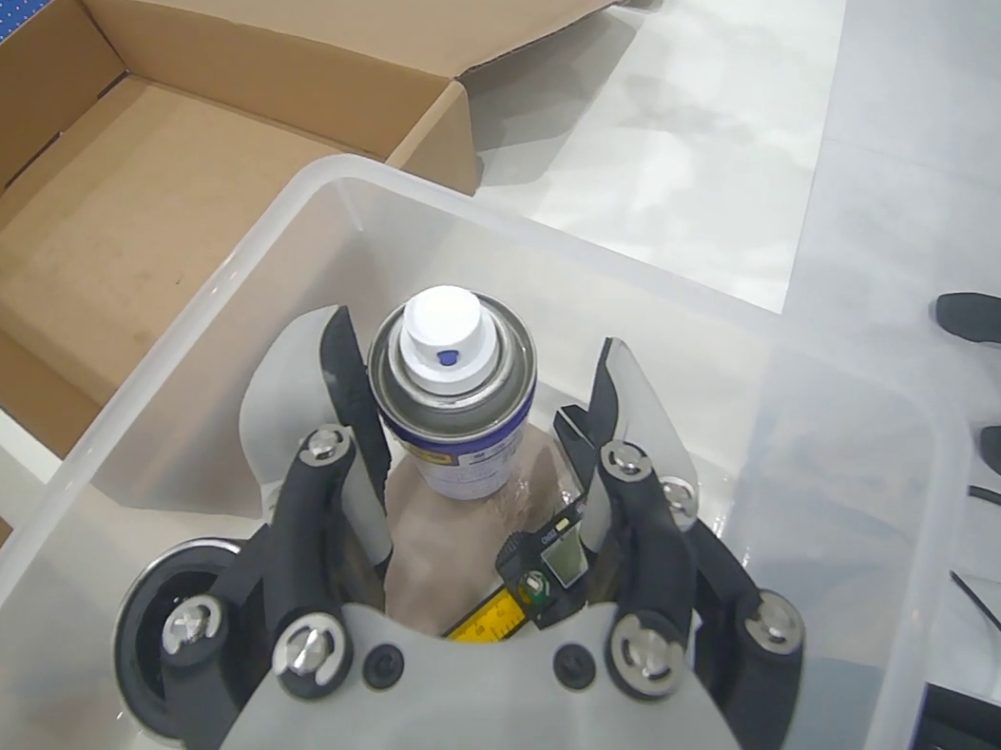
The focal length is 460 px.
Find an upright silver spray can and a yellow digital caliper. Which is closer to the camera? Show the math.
Upright silver spray can: pixel (459, 442), depth ~ 11.0 cm
Yellow digital caliper: pixel (543, 566), depth ~ 16.7 cm
Comparison: 11.0 < 16.7
Closer: upright silver spray can
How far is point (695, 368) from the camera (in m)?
0.143
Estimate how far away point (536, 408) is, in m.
0.207
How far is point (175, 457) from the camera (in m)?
0.138
